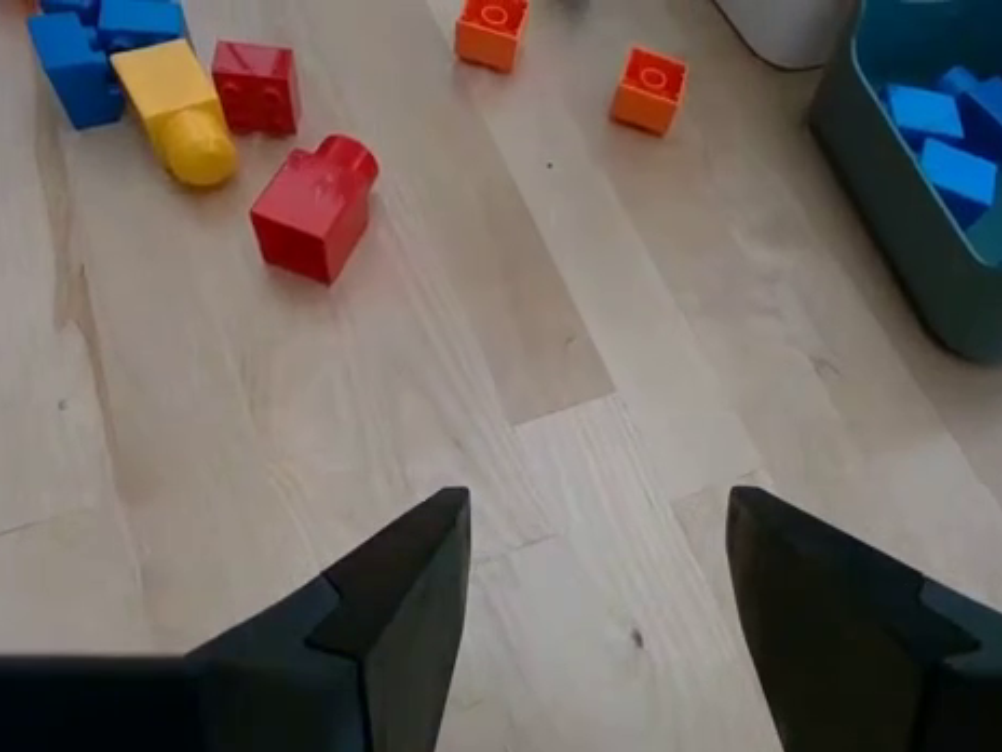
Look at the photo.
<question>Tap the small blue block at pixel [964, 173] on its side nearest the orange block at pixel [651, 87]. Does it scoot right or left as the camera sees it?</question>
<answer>Right</answer>
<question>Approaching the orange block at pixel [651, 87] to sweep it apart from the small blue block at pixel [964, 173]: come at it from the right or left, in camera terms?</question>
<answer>Right</answer>
